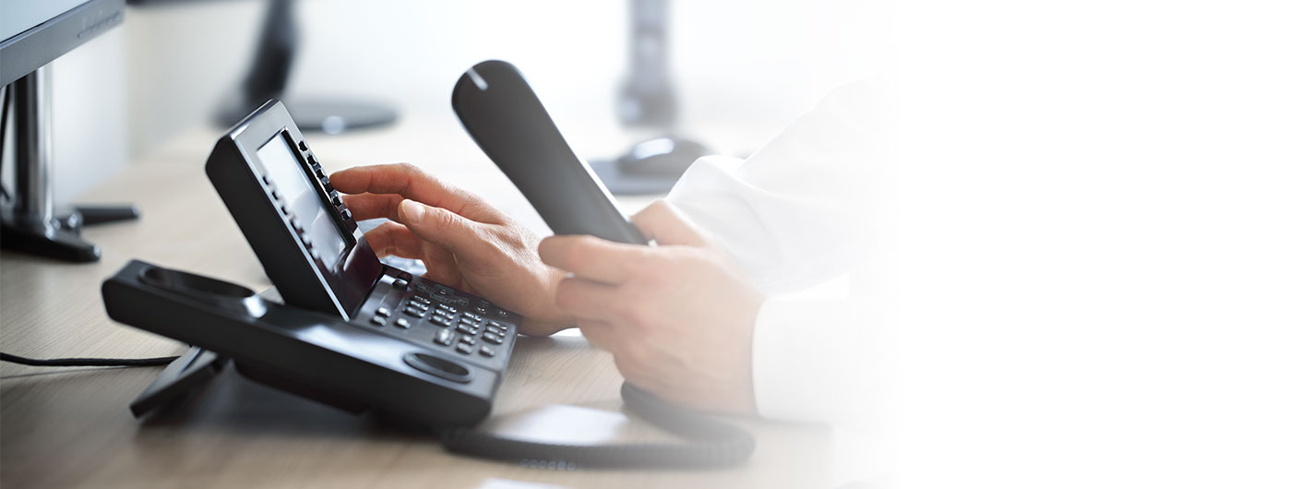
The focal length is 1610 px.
- Estimate the actual length of the black plastic housing @ x=301, y=350. Use millimeters.
- about 192 millimeters
- How wide is the shirt cuff @ x=806, y=362, so I know how far to open the claw, in millimeters?
- about 68 millimeters
- Estimate the distance from the camera to the computer mouse @ x=661, y=156. Use millimeters.
- about 1526 millimeters
